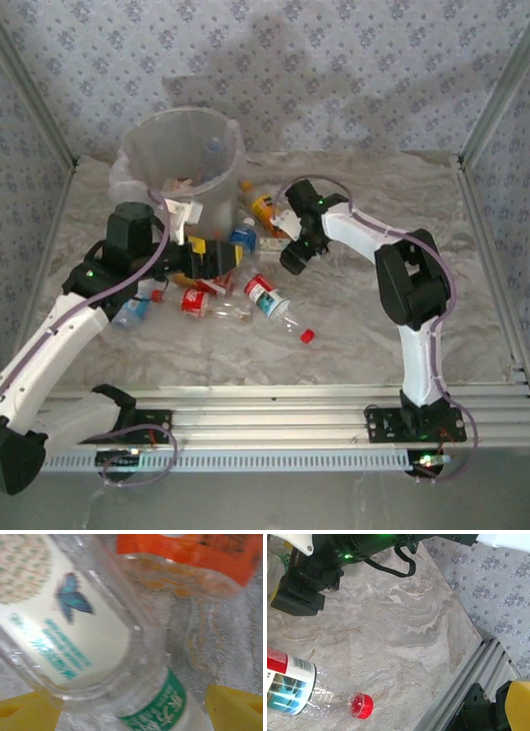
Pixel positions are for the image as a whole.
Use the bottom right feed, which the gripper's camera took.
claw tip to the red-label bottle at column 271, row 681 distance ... 0.221 metres
